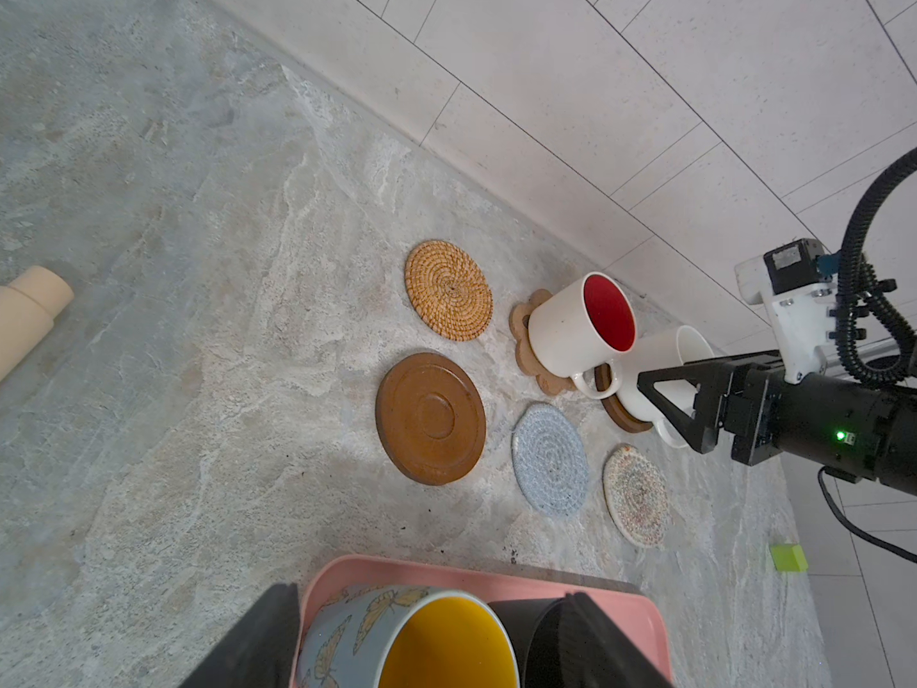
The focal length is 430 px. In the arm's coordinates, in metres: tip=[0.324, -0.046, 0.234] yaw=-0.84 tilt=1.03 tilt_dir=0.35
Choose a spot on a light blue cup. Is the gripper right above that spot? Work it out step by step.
Light blue cup: pixel (449, 674)
Where the gripper would land: (231, 595)
Error right in the picture ≈ 0.118 m
Error up in the picture ≈ -0.042 m
Picture right, in the arm's axes = (cos(yaw), sin(yaw)) = (cos(-0.84), sin(-0.84)) = (0.667, -0.745)
Picture up, in the arm's axes = (-sin(yaw), cos(yaw)) = (0.745, 0.667)
Move = error right × picture right + error up × picture up = 0.118 × (0.667, -0.745) + (-0.042) × (0.745, 0.667) = (0.047, -0.116) m
New position = tip + move = (0.324, -0.046) + (0.047, -0.116) = (0.371, -0.162) m
Length of the move = √(0.047² + (-0.116)²) = 0.125 m
Lined up (within 0.02 m)? 0.125 ≥ 0.02, so no
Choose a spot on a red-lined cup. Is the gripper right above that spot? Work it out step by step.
Red-lined cup: pixel (581, 327)
Where the gripper would land: (231, 595)
Error right in the picture ≈ 0.265 m
Error up in the picture ≈ 0.212 m
Picture right, in the arm's axes = (cos(yaw), sin(yaw)) = (cos(-0.84), sin(-0.84)) = (0.667, -0.745)
Picture up, in the arm's axes = (-sin(yaw), cos(yaw)) = (0.745, 0.667)
Move = error right × picture right + error up × picture up = 0.265 × (0.667, -0.745) + 0.212 × (0.745, 0.667) = (0.335, -0.056) m
New position = tip + move = (0.324, -0.046) + (0.335, -0.056) = (0.659, -0.102) m
Length of the move = √(0.335² + (-0.056)²) = 0.340 m
Lined up (within 0.02 m)? 0.340 ≥ 0.02, so no
